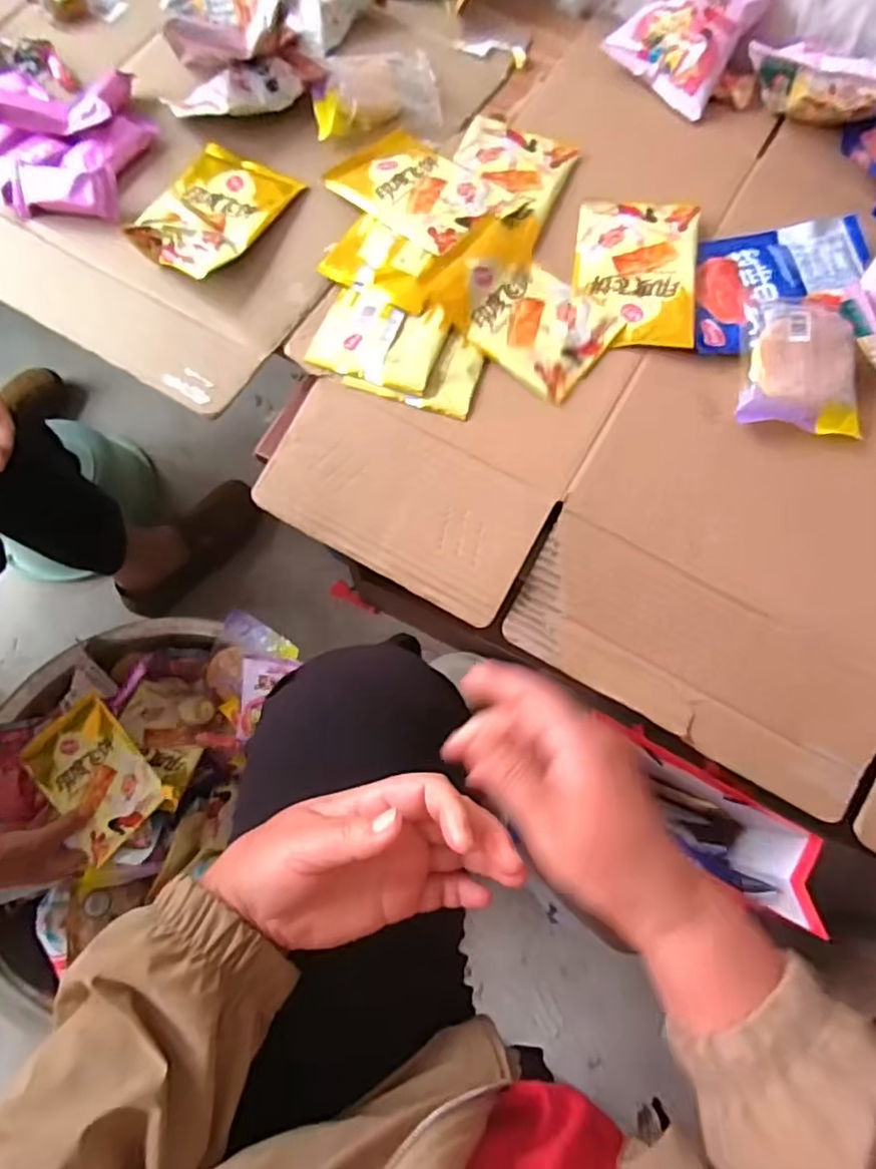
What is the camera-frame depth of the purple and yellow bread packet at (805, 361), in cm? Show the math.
Edge pixels: (810, 300), (811, 434)
Real size across the line of sight ~ 10.6 cm
Size in pixels = sqrt((811 - 810)**2 + (434 - 300)**2) = 134 px
Focal length ~ 640 px
Distance = focal length * real size / size in pixels = 640 * 10.6 / 134 = 50.6 cm
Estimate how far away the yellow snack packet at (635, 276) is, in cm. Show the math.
Edge pixels: (635, 203), (635, 347)
Real size across the line of sight ~ 12.3 cm
Size in pixels = 347 - 203 = 144 px
Distance = focal length * real size / size in pixels = 640 * 12.3 / 144 = 54.7 cm
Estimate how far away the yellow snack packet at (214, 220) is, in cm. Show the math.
Edge pixels: (260, 164), (160, 266)
Real size across the line of sight ~ 12.5 cm
Size in pixels = sqrt((260 - 160)**2 + (266 - 164)**2) = 143 px
Distance = focal length * real size / size in pixels = 640 * 12.5 / 143 = 55.9 cm
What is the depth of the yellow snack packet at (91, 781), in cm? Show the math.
Edge pixels: (52, 721), (133, 835)
Real size across the line of sight ~ 14.9 cm
Size in pixels = sqrt((133 - 52)**2 + (835 - 721)**2) = 140 px
Distance = focal length * real size / size in pixels = 640 * 14.9 / 140 = 68.1 cm
